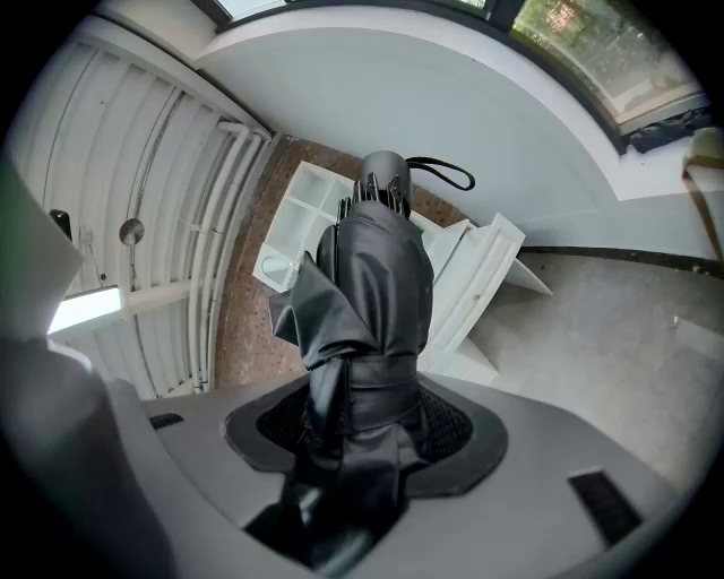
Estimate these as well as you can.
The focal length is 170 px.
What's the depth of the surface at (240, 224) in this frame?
1.607 metres

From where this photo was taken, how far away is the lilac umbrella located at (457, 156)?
I don't see the lilac umbrella anywhere in the frame.

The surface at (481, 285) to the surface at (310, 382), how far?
0.683 metres

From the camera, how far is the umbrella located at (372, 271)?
0.094 metres

